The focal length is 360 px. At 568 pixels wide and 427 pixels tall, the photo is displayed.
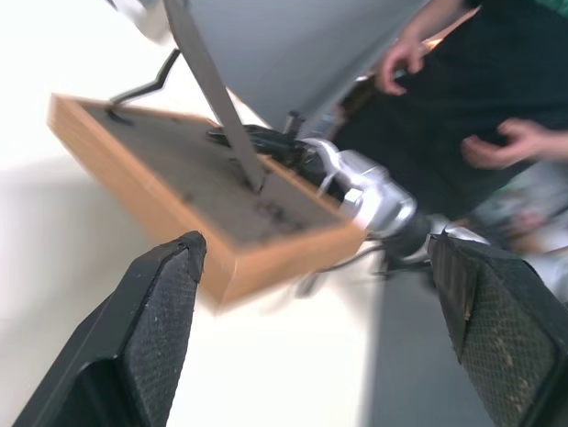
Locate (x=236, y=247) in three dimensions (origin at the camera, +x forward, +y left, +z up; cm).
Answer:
(15.0, 2.0, -1.4)

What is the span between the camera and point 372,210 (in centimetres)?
32.8

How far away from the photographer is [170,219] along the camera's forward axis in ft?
0.516

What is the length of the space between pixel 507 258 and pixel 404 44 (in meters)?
0.892

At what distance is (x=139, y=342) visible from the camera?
0.062 metres

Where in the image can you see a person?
[488, 105]

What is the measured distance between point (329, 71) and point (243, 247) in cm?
87.2

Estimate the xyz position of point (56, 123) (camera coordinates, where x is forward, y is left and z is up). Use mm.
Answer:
(199, 125, 50)

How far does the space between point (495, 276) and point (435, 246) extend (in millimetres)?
35

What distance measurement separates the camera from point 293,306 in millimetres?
402

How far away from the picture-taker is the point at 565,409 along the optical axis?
0.058 metres

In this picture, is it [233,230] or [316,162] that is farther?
[316,162]

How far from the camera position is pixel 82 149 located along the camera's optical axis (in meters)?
0.188

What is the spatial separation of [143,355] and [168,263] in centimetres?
2.0

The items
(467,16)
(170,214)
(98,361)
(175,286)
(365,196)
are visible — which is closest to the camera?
(98,361)

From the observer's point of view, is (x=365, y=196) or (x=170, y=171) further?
(x=365, y=196)

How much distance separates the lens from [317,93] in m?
0.948

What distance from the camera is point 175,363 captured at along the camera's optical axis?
0.261ft
